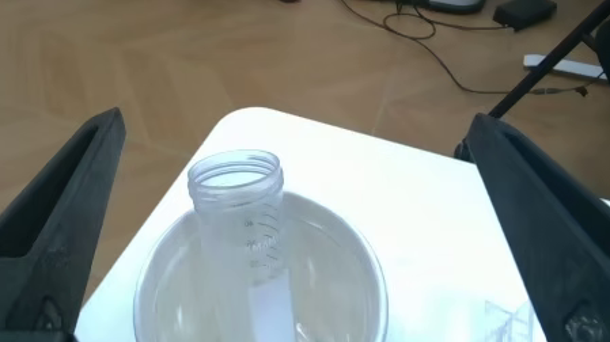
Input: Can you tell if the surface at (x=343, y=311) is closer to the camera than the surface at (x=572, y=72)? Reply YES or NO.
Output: YES
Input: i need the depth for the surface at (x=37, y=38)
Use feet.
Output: It's roughly 5.1 ft from the lens.
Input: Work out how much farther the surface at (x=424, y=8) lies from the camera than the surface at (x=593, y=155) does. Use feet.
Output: Roughly 1.5 ft.
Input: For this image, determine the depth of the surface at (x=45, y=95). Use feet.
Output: It's about 4.5 ft away.
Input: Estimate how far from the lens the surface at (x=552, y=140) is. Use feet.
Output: It's about 4.3 ft away.
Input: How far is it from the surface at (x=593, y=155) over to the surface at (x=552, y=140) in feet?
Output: Just about 0.3 ft.
